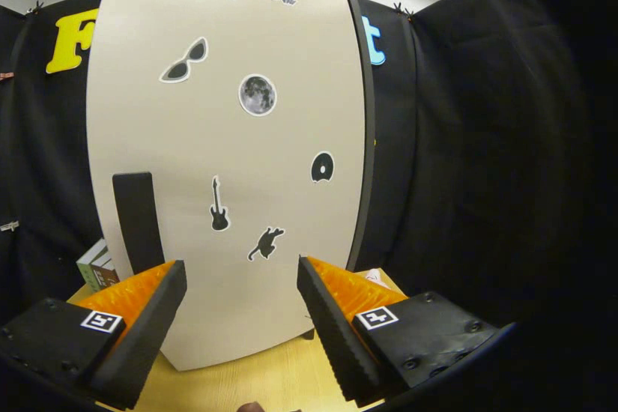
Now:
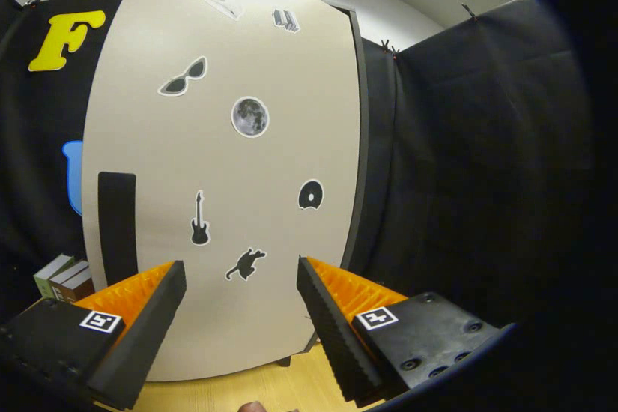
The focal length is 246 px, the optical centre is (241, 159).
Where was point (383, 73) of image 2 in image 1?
[399, 35]
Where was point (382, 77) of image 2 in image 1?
[399, 39]
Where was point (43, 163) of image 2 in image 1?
[75, 159]
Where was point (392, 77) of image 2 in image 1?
[409, 39]
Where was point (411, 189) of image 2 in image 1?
[439, 153]
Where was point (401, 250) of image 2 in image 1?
[432, 216]
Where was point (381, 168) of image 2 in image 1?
[408, 131]
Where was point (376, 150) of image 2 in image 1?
[401, 113]
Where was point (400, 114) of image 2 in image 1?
[422, 76]
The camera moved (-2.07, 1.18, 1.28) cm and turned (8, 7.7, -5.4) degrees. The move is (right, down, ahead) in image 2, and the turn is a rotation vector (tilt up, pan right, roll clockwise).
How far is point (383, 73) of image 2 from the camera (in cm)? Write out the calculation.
In image 1: (399, 35)
Lens distortion: too large to triangulate
Estimated depth ≈ 103.6 cm
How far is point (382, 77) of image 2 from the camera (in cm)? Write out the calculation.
In image 1: (399, 39)
Lens distortion: too large to triangulate
Estimated depth ≈ 103.5 cm
